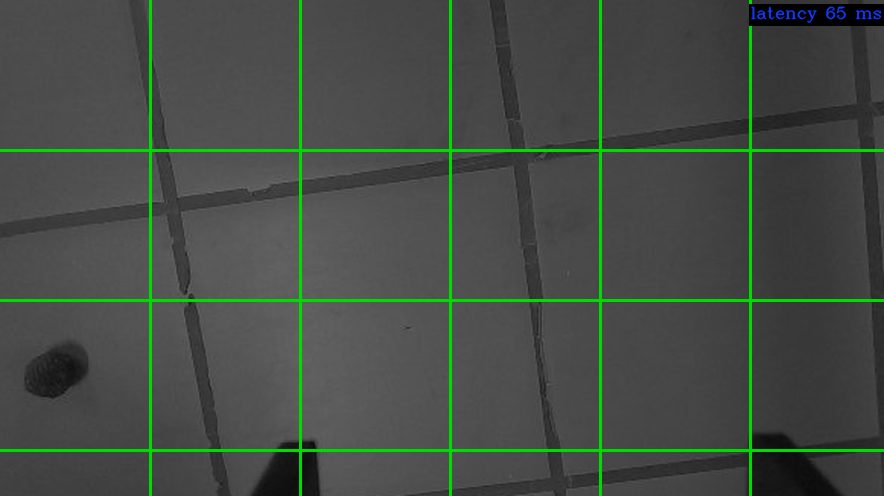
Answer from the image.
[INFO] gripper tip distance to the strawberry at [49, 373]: 44.5 centimetres
